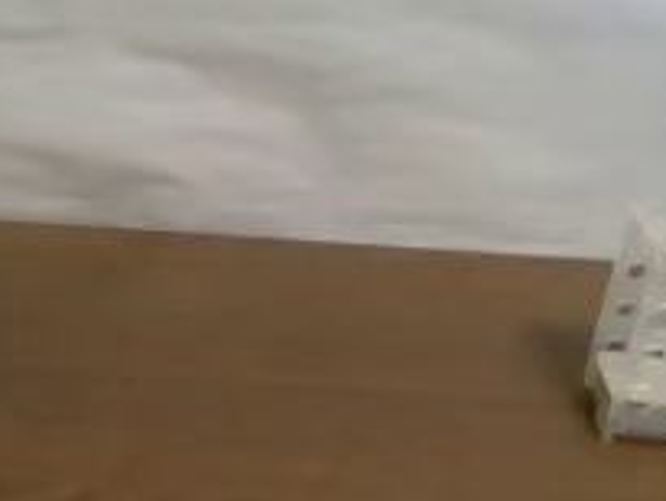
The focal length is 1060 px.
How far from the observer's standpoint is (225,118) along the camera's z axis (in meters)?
0.615

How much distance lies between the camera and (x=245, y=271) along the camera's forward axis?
59.7 centimetres

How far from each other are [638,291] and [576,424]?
6.4 cm

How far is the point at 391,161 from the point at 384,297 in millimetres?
88

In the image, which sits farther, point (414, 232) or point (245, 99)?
point (414, 232)

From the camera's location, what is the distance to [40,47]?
0.589 meters

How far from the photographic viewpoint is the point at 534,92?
0.623m

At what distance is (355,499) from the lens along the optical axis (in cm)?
41.9

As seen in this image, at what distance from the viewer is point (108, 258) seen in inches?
23.41

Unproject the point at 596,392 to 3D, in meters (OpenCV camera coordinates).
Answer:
(0.117, 0.066, 0.505)

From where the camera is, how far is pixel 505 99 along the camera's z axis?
623 millimetres

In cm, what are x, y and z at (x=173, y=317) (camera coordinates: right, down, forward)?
(-8.3, 3.4, 54.1)

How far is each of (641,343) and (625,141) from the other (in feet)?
0.624

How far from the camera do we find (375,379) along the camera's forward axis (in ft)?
1.661

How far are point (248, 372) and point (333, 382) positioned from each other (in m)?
0.040

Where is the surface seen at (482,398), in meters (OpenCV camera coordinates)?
(0.067, 0.069, 0.503)

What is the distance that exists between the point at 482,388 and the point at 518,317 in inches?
3.35

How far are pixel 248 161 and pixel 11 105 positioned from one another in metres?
0.141

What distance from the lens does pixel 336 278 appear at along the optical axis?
1.986 feet
